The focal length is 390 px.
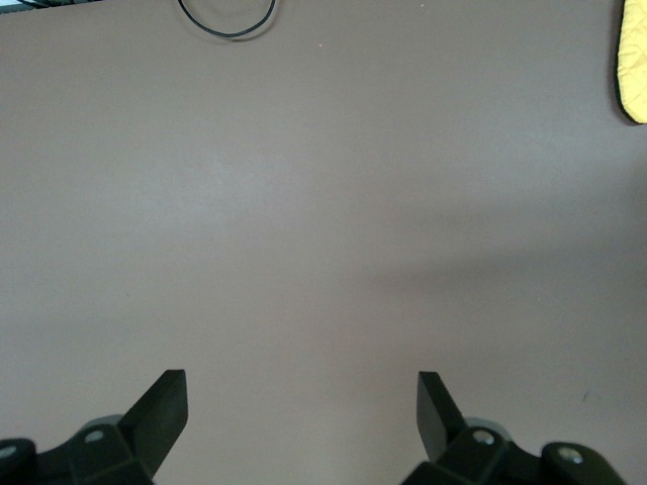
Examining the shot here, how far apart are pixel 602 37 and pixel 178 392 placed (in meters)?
0.702

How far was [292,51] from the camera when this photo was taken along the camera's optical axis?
57.2cm

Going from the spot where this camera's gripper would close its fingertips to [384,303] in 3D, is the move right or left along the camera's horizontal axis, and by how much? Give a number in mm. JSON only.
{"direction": "right", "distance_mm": 101}

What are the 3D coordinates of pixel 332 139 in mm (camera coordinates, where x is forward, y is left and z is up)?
(585, -8, 160)

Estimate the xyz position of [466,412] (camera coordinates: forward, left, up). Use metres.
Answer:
(0.631, -0.227, -0.269)

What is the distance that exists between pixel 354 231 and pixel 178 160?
0.290 metres

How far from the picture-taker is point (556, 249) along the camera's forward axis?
0.593m

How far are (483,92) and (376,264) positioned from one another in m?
0.297

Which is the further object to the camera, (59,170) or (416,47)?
(59,170)

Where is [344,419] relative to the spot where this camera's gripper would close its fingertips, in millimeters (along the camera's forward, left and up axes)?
(475, -39, -221)

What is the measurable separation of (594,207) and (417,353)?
34.8 cm

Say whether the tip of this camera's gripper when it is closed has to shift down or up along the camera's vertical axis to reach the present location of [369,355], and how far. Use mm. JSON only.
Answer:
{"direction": "down", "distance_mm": 110}

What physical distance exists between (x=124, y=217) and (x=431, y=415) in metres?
0.605

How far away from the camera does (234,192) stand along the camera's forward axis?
0.600m

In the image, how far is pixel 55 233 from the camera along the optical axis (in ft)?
2.029

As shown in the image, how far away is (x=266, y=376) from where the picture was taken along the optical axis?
24.99 inches

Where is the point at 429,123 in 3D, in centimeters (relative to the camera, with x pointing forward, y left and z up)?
(57.7, -15.1, 18.2)

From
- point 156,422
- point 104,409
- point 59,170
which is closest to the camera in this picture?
point 156,422

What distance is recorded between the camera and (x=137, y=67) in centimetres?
58.3

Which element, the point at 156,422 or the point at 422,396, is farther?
the point at 422,396

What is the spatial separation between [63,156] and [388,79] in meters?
0.512

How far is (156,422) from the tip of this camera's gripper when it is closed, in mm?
60

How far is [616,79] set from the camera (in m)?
0.559

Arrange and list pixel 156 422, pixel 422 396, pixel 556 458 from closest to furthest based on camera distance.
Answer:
pixel 556 458 < pixel 156 422 < pixel 422 396

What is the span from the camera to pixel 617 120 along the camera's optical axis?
1.862ft

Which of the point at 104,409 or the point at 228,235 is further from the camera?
the point at 104,409

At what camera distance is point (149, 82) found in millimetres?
585
